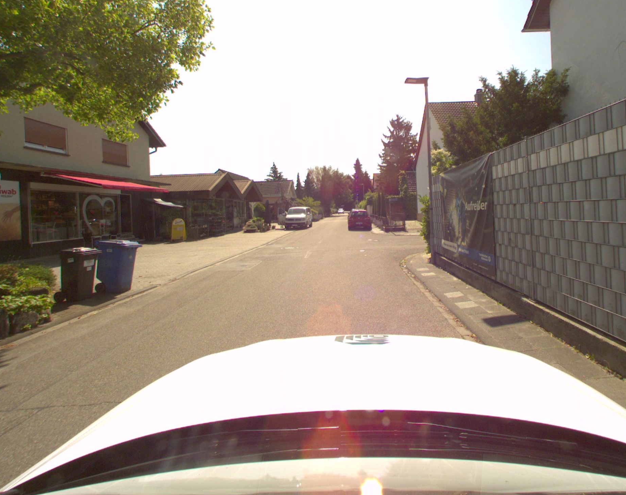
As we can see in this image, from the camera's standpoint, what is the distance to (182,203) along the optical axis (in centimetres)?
2443

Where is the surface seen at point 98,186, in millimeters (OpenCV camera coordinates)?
(-9522, -2818, 16166)

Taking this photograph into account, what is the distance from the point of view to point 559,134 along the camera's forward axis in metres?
3.11

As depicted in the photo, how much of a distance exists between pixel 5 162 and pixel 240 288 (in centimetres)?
1167

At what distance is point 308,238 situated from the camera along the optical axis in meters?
19.2

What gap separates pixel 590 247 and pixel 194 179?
86.4 feet

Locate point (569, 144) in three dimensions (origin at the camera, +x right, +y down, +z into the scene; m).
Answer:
(2.65, -1.03, 2.99)

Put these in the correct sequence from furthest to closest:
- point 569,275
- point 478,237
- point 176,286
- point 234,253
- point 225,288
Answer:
1. point 234,253
2. point 176,286
3. point 225,288
4. point 478,237
5. point 569,275

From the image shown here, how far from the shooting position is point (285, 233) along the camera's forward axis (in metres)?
25.1

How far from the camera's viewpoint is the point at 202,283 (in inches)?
323

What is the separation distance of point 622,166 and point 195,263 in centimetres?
1154

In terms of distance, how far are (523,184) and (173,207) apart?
859 inches

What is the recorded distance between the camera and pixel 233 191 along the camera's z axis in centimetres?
2894

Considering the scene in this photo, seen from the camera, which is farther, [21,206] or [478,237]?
[21,206]

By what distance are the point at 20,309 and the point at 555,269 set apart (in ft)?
23.4

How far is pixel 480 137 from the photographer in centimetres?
906

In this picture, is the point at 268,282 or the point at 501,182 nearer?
the point at 501,182

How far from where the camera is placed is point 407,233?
19469 mm

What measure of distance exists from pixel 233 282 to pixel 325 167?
66.0 metres

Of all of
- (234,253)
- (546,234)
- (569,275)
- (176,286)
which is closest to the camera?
(569,275)

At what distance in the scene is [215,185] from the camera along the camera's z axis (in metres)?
24.5

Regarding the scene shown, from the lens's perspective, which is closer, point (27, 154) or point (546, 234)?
point (546, 234)

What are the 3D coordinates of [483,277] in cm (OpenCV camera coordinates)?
(297, 51, 548)
